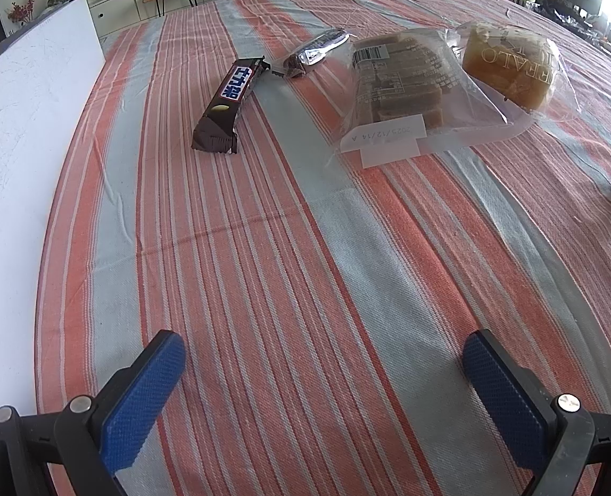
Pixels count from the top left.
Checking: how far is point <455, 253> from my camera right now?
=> 12.9 centimetres.
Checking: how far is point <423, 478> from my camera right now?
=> 8.1 centimetres.
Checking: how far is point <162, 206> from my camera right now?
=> 15.2 centimetres.
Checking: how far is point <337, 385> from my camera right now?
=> 10.2 centimetres.
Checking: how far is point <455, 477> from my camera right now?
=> 8.0 centimetres.
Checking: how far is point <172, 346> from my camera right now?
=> 10.1 centimetres.
